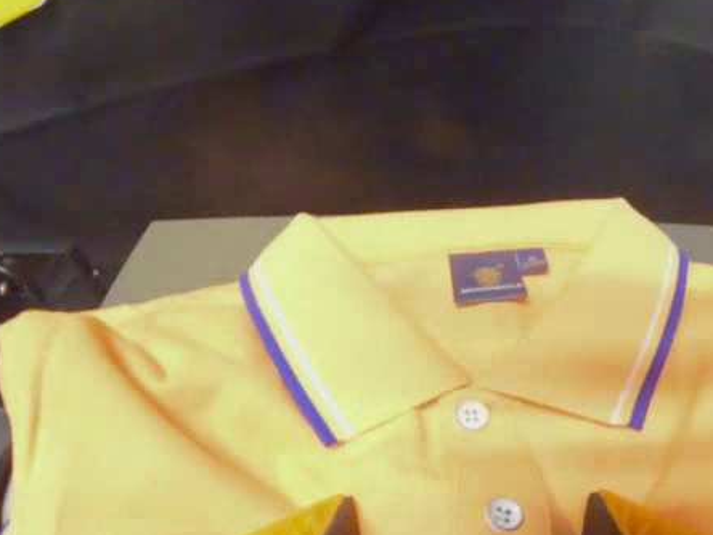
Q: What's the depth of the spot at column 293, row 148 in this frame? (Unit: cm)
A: about 59.2 cm
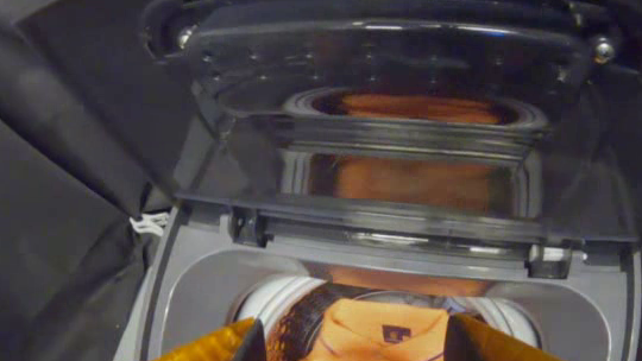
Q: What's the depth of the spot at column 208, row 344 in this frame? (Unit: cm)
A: about 12.6 cm
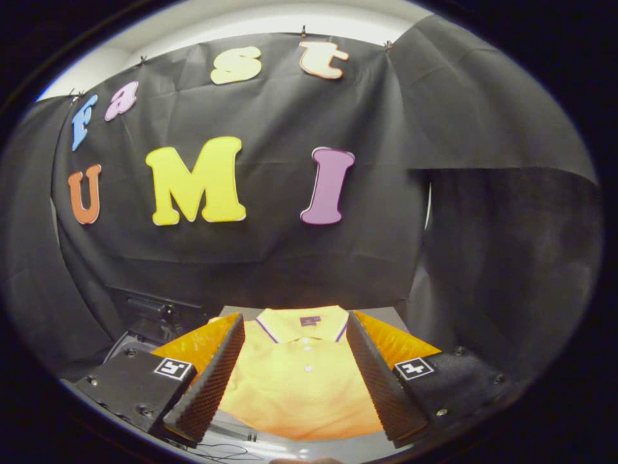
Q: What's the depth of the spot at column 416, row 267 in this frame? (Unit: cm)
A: about 68.3 cm
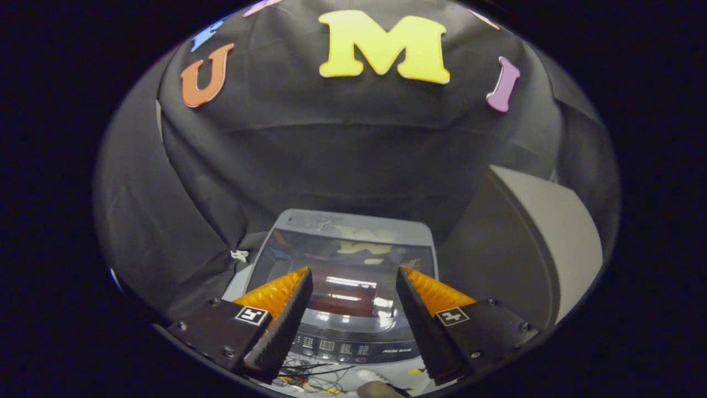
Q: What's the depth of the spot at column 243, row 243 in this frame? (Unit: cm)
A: about 85.0 cm
